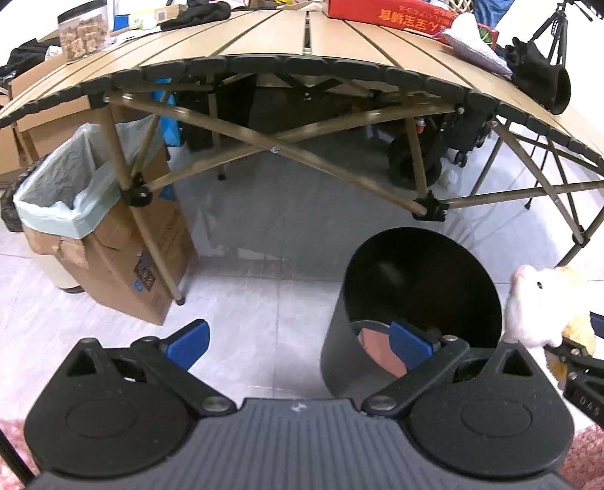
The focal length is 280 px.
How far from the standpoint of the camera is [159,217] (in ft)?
1.523

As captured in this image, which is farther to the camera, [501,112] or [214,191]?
[214,191]

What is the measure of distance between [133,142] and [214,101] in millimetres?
342

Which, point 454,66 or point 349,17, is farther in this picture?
point 349,17

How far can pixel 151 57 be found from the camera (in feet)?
0.492

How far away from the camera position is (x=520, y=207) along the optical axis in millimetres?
870

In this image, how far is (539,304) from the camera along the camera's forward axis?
0.143 m

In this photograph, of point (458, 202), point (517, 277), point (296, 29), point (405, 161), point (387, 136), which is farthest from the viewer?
point (387, 136)

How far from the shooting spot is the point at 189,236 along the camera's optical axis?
615 millimetres

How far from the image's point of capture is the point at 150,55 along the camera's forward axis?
0.517ft

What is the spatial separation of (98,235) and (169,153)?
718 millimetres

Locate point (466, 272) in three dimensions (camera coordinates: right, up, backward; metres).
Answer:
(0.238, -0.029, -0.354)

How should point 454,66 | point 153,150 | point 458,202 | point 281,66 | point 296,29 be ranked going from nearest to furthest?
point 281,66
point 454,66
point 296,29
point 458,202
point 153,150

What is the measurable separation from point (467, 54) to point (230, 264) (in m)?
0.605

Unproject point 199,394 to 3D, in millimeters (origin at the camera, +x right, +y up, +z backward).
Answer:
(-26, -36, -62)

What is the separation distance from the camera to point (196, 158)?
0.882 meters

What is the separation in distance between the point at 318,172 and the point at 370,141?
12.46 inches

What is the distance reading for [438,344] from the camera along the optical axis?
9.6cm

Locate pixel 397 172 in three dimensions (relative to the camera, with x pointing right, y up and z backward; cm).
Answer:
(29.8, 24.7, -80.5)

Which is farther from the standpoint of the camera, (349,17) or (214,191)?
(214,191)

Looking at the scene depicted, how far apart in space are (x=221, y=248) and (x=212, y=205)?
16.0 cm

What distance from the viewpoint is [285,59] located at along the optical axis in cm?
13.7

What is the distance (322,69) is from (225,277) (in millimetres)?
533
